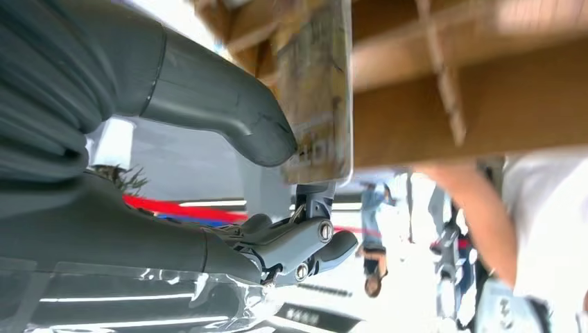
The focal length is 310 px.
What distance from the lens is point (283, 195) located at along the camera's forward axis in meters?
1.43

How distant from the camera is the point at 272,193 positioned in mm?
1395
